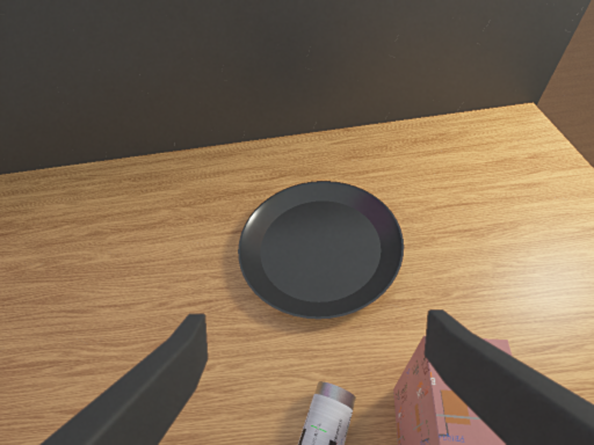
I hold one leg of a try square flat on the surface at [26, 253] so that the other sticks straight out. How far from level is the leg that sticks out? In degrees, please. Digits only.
90
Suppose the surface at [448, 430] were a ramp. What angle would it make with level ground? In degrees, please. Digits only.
0
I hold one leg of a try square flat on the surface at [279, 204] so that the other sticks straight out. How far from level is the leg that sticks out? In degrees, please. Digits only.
58
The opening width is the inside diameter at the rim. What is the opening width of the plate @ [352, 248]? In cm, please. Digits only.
26.8
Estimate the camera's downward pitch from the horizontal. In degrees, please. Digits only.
52
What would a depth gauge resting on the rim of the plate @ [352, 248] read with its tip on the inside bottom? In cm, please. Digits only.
2.0
